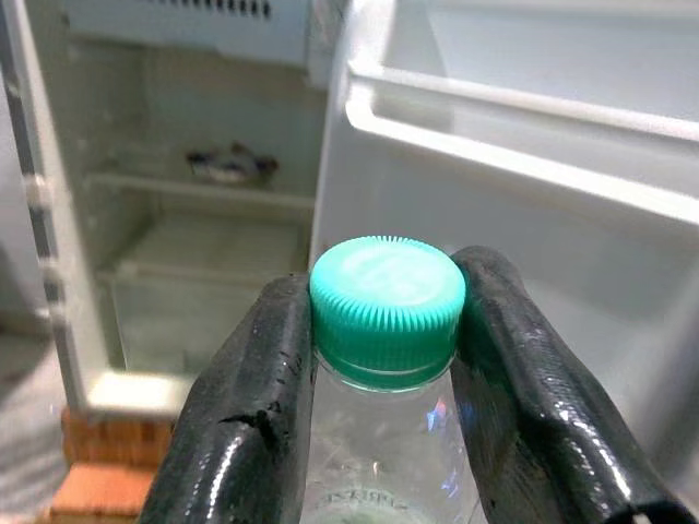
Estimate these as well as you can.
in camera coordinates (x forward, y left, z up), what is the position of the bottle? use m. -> (0.105, -0.010, -0.047)
